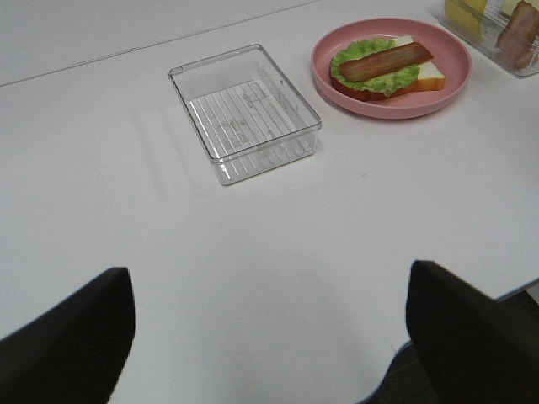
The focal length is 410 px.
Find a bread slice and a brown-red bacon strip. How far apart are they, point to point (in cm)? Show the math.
Bread slice: at (431, 79), depth ≈ 54.3 cm
Brown-red bacon strip: at (375, 65), depth ≈ 55.5 cm
Gap in the image plane ≈ 7.3 cm
Depth gap = 55.5 − 54.3 = 1.2 cm
Distance = √(gap in the image plane² + depth gap²) = √(7.3² + 1.2²) = 7.4 cm
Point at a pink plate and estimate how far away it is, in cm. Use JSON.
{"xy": [451, 59], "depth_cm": 57.7}
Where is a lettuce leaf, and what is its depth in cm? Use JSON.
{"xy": [388, 83], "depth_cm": 53.6}
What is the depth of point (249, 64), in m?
0.59
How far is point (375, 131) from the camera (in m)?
0.52
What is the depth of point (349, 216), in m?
0.44
